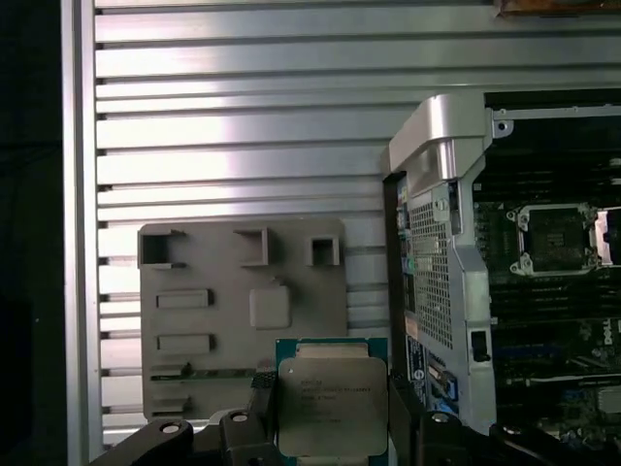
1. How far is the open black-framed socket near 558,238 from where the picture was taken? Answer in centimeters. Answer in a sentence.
From where the picture was taken, the open black-framed socket near 558,238 is about 40.3 cm away.
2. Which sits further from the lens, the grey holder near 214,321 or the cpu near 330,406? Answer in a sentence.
Comparing how far the cpu near 330,406 and the grey holder near 214,321 are from the camera, the farther is the grey holder.
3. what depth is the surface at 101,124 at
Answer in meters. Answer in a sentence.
The surface at 101,124 has a depth from the camera of 0.421 m.
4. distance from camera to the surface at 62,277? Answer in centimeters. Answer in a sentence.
From where the picture was taken, the surface at 62,277 is about 123.5 cm away.
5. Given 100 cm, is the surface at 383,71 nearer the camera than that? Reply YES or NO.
YES
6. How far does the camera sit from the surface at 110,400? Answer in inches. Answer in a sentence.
Along the camera's viewing axis, the surface at 110,400 is 16.1 in out.
